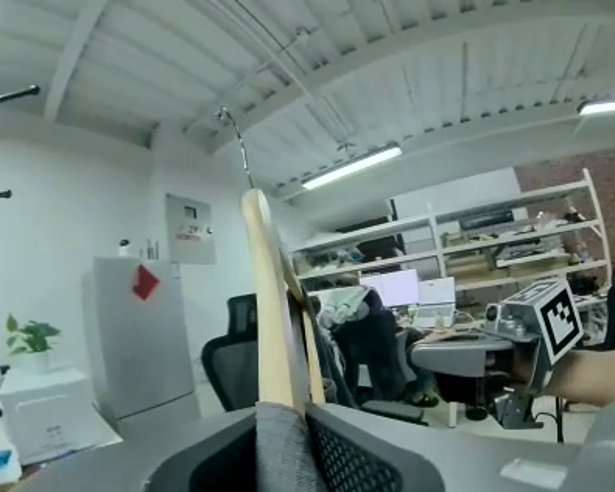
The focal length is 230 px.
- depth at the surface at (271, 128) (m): 2.29
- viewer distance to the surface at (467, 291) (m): 2.45
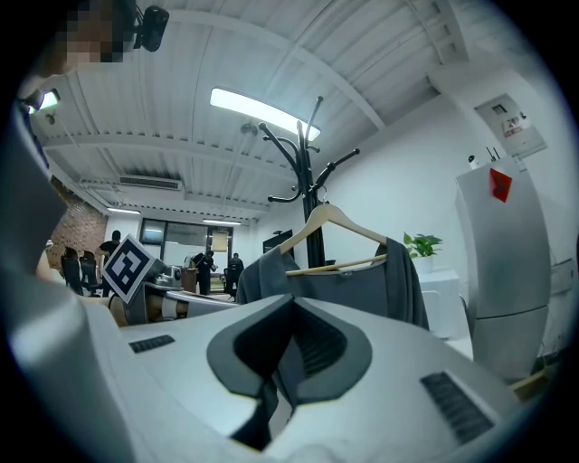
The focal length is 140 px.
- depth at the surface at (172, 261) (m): 3.45
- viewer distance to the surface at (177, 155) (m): 1.77
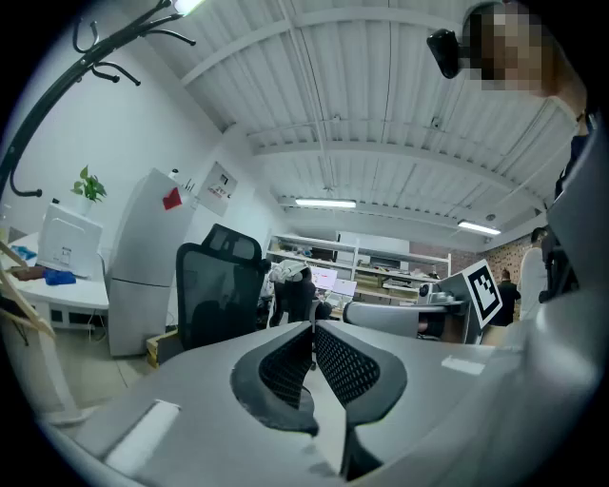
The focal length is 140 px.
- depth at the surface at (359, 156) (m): 1.66
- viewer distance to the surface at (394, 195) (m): 2.42
